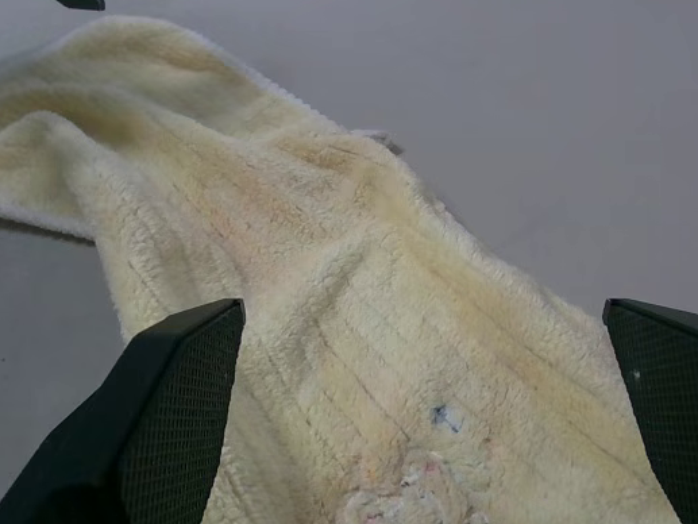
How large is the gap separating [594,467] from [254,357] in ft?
0.395

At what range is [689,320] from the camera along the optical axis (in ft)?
0.263

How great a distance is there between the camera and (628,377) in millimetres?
93

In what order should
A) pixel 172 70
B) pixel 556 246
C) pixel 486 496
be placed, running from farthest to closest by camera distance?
1. pixel 172 70
2. pixel 556 246
3. pixel 486 496

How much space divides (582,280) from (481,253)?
42 mm

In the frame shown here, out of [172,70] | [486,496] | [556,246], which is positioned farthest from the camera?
[172,70]

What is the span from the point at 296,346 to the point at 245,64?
0.657 ft

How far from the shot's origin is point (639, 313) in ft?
0.297

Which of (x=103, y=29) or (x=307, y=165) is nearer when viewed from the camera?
(x=307, y=165)

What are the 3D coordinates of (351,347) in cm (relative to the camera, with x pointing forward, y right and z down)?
(20.0, 0.1, 3.2)

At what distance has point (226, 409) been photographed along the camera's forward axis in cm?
9.4

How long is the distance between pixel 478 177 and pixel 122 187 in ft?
0.531

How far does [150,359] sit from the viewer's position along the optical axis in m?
0.074

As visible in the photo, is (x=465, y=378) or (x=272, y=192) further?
(x=272, y=192)

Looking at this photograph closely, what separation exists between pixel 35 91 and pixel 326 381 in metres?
0.245

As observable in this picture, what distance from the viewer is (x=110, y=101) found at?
11.73 inches

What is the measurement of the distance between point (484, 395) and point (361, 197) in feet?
0.353

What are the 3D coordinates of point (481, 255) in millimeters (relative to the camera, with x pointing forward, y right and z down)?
(223, 56, -3)

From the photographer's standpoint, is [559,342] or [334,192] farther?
[334,192]

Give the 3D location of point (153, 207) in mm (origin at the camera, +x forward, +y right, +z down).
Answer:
(237, -85, -24)

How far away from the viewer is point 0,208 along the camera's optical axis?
0.256 metres

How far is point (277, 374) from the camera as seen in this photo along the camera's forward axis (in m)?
0.192

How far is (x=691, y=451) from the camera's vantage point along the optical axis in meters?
0.075
